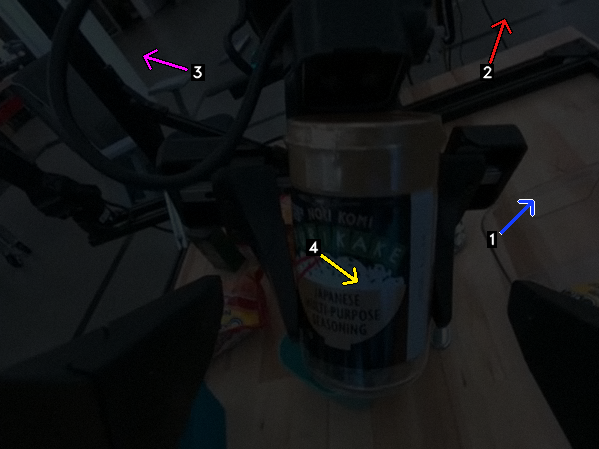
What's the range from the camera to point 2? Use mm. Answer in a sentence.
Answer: The depth of point 2 is 2682 millimeters.
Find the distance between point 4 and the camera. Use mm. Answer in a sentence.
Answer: Looking through the camera, point 4 is about 147 millimeters away.
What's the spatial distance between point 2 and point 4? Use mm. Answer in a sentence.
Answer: The estimated distance from point 4 to point 2 is 3233 millimeters.
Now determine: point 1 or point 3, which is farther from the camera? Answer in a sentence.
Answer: Between point 3 and point 1, the one that lies farther from the camera is point 3.
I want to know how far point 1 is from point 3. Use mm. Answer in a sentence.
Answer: Between point 1 and point 3, the distance is 4771 millimeters.
